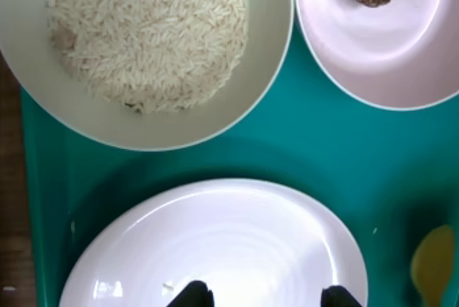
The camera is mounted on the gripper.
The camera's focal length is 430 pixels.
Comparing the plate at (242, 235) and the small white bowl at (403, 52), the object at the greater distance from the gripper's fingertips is the small white bowl.
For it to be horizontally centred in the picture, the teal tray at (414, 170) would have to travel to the left.
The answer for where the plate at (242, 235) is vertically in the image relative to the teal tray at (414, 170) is down.
